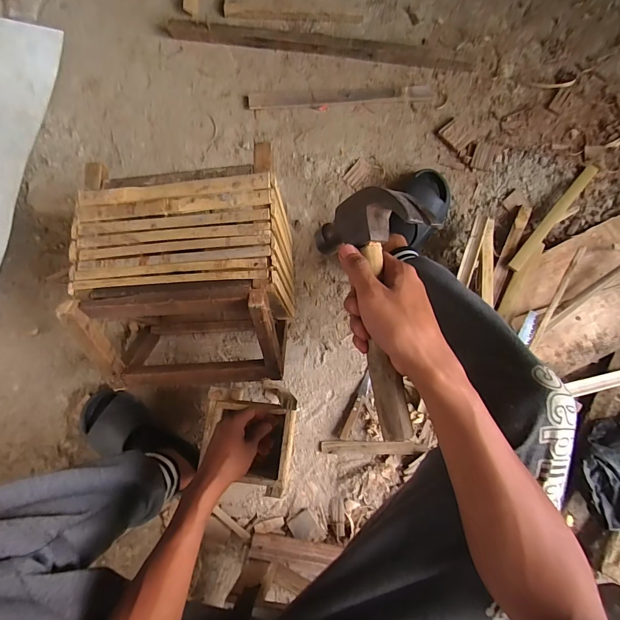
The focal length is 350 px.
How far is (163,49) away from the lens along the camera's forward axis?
2.708ft

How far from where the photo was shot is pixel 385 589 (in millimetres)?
314

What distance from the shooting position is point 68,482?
1.408 feet

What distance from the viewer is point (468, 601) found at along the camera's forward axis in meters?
0.306

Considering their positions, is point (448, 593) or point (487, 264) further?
point (487, 264)

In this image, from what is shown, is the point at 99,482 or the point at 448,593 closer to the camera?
the point at 448,593

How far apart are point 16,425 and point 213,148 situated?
67.8cm

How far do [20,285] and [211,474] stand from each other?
0.634 meters

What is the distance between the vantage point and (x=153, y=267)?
20.41 inches

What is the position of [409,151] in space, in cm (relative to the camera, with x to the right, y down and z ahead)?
(21.3, -33.4, 75.3)

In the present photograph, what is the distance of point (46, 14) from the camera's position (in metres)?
0.852

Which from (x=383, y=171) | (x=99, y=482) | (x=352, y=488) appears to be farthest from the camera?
(x=383, y=171)

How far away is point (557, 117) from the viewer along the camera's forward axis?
0.748m

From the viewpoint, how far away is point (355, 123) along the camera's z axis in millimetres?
764

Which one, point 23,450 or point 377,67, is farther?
point 377,67

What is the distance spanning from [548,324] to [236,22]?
0.932 metres

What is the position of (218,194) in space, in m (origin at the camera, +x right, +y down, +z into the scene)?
(-0.133, -0.170, 0.533)

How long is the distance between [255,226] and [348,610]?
1.507 feet

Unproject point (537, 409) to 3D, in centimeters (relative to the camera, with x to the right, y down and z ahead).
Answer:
(20.1, 8.8, 30.2)

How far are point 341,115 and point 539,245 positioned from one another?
0.486m

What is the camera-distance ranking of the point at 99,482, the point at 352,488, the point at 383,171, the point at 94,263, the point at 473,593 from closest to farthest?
the point at 473,593, the point at 99,482, the point at 94,263, the point at 352,488, the point at 383,171

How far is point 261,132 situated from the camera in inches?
30.37

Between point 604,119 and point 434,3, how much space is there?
459mm
